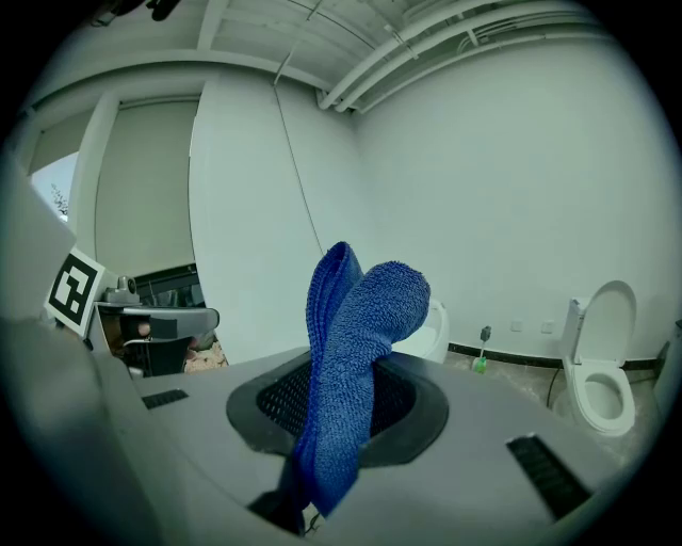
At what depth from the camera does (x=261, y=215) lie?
0.993 metres

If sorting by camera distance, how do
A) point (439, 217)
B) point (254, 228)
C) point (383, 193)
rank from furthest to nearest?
point (383, 193)
point (439, 217)
point (254, 228)

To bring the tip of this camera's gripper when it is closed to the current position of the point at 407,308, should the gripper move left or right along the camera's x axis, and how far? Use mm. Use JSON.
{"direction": "right", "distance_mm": 45}

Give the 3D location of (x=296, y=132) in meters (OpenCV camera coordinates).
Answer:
(-0.383, -1.196, 1.125)

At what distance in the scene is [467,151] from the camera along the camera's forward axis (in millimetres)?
890

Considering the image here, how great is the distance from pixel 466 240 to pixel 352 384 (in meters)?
1.469

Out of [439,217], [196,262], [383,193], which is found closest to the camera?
[196,262]

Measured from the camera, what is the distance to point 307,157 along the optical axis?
1.197m

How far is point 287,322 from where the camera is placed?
1.086 meters

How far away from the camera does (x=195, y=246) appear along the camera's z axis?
0.748 meters

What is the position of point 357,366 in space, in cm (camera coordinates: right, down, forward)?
(0.8, 4.4, 6.8)

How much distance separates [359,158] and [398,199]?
687mm

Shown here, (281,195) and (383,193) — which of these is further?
(383,193)

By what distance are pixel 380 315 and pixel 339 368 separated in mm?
34

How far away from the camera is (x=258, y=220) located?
0.981 meters

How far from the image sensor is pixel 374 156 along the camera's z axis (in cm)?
152.1

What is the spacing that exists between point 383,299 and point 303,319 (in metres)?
1.174

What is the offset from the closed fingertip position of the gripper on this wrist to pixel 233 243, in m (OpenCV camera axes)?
(-0.658, -0.218, 0.782)

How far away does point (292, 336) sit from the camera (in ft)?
3.621

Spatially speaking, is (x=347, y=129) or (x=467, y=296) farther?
(x=347, y=129)

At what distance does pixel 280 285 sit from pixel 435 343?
1.117 metres

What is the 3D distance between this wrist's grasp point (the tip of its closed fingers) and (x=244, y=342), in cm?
108.5

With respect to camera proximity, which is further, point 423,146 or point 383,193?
point 383,193

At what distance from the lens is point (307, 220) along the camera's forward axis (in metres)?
1.208

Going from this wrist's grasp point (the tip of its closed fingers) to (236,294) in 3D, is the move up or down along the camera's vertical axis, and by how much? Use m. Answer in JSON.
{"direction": "down", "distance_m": 0.100}

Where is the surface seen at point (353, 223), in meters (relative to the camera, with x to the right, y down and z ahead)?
(0.119, -0.447, 1.501)

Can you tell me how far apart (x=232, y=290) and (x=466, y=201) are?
5.864 feet
